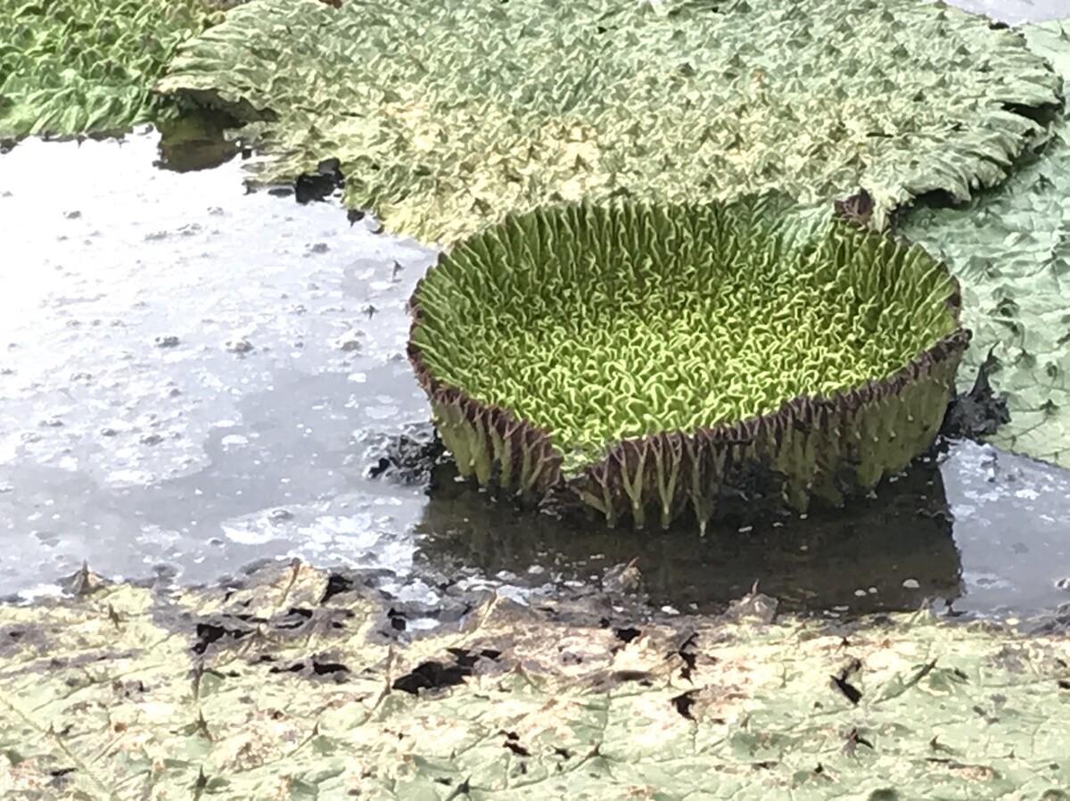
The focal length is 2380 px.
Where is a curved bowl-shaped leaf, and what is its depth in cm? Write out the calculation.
Location: (687, 354)
Edge pixels: (408, 354), (961, 354)
Span in pixels = 961 - 408 = 553 px
Physical span ≈ 49.0 cm
Depth = focal length · physical span / span in pixels = 2380 · 49.0 / 553 = 210.9 cm
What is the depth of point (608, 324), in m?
2.207
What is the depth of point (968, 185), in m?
2.439
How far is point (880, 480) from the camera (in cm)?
202.8
